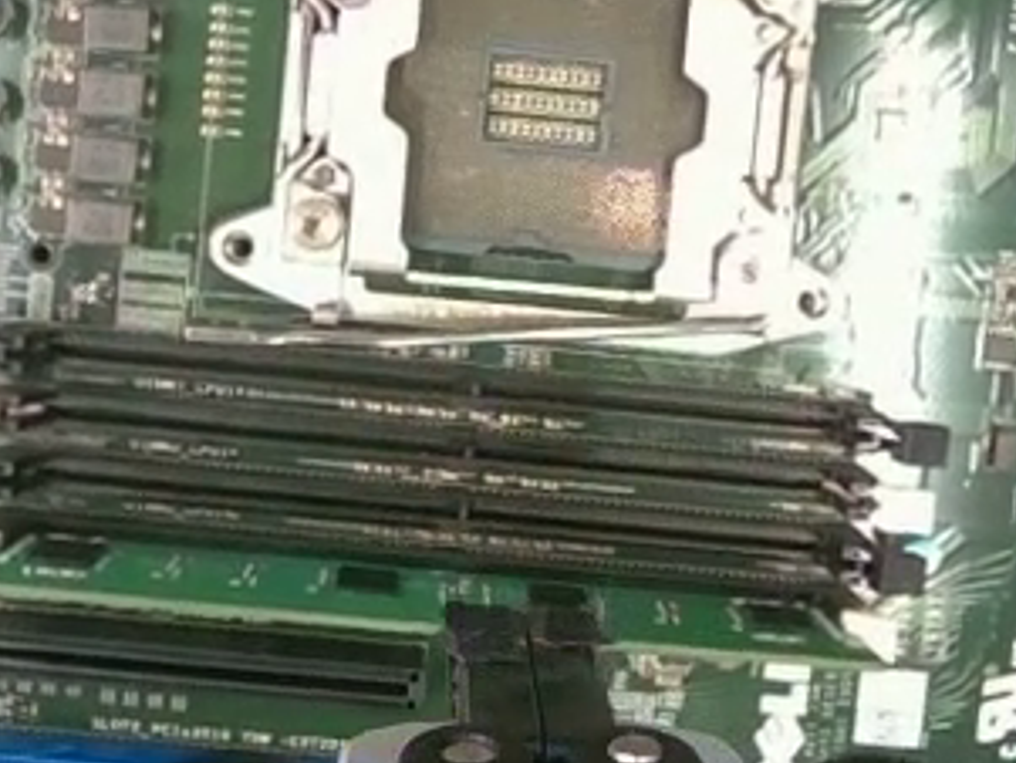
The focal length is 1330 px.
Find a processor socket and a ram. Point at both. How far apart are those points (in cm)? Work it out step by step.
Processor socket: pixel (524, 106), depth ≈ 21.4 cm
Ram: pixel (241, 572), depth ≈ 20.3 cm
Gap across the image ≈ 8.5 cm
Depth gap = 21.4 - 20.3 = 1.1 cm
Straight-line distance = √(gap across the image² + depth gap²) = √(8.5² + 1.1²) = 8.6 cm
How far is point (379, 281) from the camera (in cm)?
21.6
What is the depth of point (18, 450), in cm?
21.0
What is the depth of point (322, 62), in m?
0.212
